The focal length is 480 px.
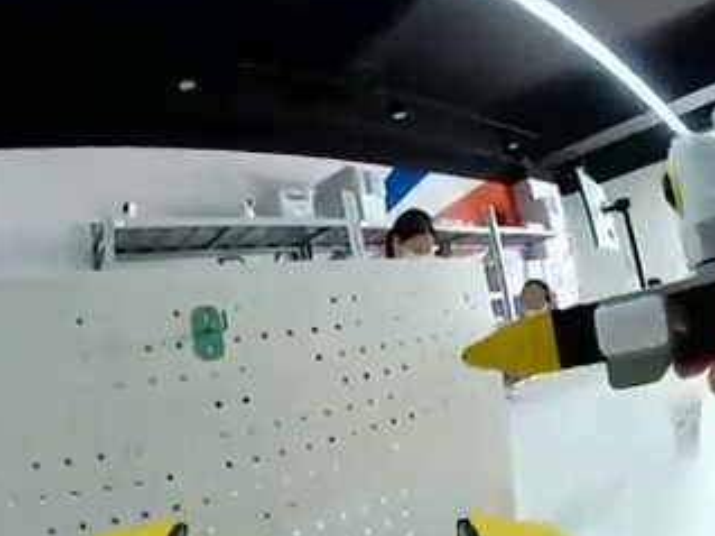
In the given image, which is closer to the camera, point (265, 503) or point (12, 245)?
point (265, 503)

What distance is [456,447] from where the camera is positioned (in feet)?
1.670

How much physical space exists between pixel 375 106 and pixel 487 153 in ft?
5.093

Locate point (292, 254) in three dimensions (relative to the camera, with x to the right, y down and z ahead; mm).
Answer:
(-472, -99, 3437)

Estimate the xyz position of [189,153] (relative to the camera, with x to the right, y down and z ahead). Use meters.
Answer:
(-1.147, -0.807, 3.078)

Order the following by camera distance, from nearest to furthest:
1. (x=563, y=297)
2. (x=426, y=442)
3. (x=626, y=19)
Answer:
(x=426, y=442) < (x=626, y=19) < (x=563, y=297)

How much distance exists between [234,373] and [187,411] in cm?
5.1

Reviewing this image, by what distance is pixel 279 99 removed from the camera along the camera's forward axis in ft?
10.351

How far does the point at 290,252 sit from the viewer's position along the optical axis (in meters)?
3.419

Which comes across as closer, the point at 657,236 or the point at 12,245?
the point at 12,245

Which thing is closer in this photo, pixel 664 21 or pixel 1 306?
pixel 1 306

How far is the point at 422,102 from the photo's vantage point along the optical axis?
367.2 centimetres

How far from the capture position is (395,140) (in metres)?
3.946

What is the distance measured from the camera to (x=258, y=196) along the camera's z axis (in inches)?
130.78

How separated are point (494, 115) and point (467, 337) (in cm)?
397.4

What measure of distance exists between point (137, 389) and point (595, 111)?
197.34 inches

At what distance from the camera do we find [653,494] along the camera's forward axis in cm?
51.9

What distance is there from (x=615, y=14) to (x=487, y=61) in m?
1.106

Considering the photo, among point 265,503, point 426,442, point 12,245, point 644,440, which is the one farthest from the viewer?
point 12,245

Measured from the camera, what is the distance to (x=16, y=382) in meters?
0.268

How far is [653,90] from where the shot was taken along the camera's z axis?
134.64 inches

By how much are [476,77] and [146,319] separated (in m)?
3.666

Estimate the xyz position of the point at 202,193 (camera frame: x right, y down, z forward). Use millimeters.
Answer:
(-1034, -510, 3062)
